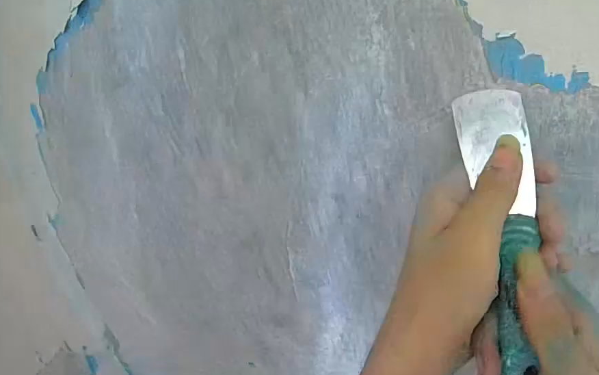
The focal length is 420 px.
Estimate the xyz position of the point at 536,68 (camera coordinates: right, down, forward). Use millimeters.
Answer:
(127, -73, 204)

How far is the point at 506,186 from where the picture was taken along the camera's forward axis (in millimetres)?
195

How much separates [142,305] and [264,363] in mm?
153

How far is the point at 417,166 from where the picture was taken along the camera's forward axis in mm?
259

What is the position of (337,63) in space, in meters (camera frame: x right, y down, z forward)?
(0.019, -0.074, 0.245)

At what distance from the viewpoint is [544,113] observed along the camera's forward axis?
8.40 inches

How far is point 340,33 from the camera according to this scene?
0.236m

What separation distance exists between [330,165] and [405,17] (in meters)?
0.108

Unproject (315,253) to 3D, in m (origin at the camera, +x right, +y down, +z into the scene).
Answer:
(0.012, 0.051, 0.324)

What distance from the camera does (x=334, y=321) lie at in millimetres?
355

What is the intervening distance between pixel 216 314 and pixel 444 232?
28.4 centimetres

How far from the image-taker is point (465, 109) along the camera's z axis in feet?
0.732

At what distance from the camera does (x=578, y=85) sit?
0.651 ft

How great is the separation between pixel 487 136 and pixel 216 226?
222 millimetres

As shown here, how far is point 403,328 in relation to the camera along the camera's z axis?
193mm

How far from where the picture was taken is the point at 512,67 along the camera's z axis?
21.0cm
